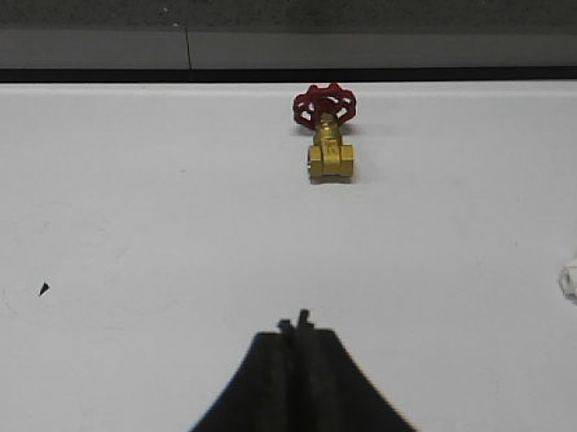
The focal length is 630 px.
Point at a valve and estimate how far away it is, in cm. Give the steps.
Position in the image: (322, 110)
Edges: (324, 88), (324, 177)
Size in the image = 177 - 88 = 89 px
True size ≈ 7.2 cm
Depth = focal length × true size / size in the image = 630 × 7.2 / 89 = 51.0 cm
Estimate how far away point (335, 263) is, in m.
0.436
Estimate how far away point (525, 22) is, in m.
0.543
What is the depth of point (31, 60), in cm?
55.4
